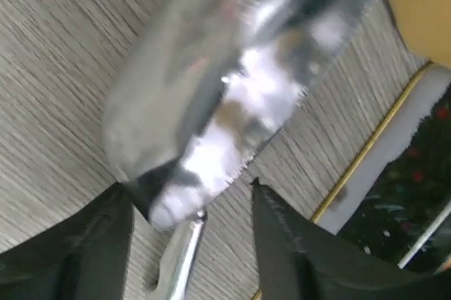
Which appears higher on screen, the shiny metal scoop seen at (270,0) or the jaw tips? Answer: the shiny metal scoop seen at (270,0)
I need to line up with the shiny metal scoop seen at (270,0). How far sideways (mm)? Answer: 17 to the right
